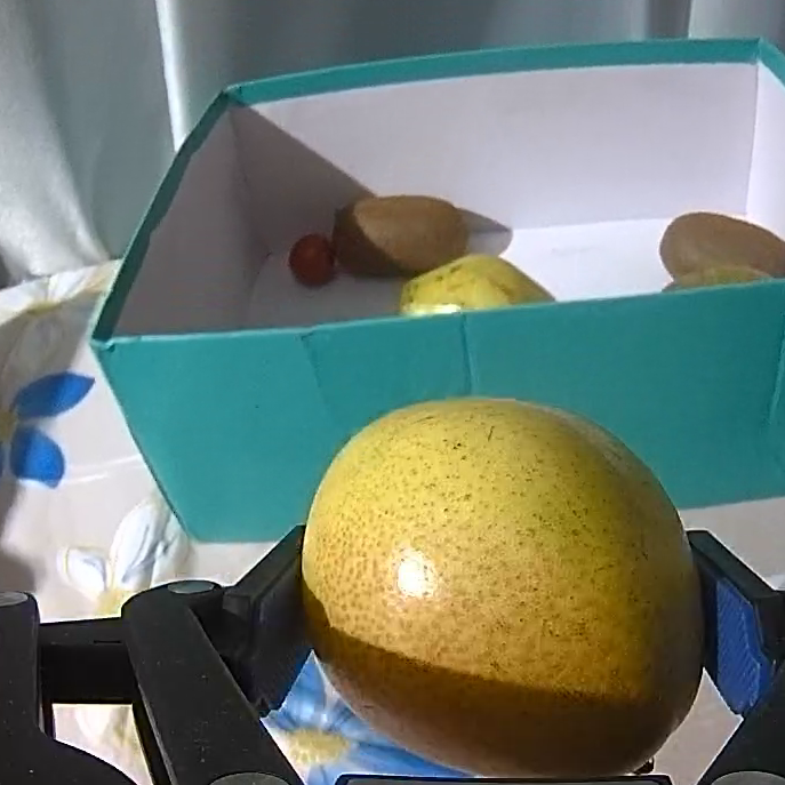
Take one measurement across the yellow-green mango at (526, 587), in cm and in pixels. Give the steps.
True span ≈ 5.5 cm
Endpoints: (302, 580), (699, 594)
Apparent span = √((699 - 302)² + (594 - 580)²) = 397 px
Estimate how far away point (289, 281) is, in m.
0.461
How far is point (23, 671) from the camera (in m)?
0.073
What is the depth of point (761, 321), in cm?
26.3
